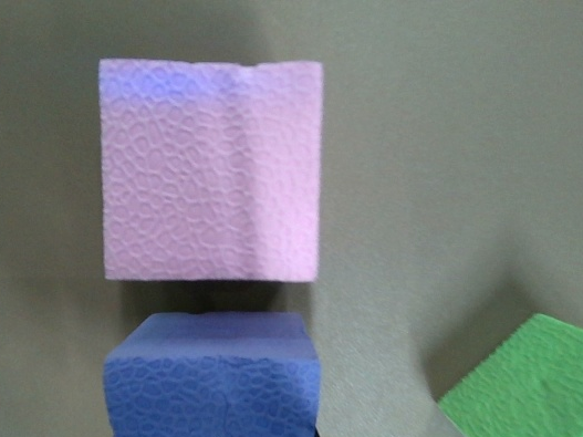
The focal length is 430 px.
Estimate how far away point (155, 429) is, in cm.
11.3
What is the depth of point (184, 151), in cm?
11.7
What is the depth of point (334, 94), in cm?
17.5
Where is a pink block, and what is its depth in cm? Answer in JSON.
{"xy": [212, 166], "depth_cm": 11.7}
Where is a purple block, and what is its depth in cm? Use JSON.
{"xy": [212, 420], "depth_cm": 11.2}
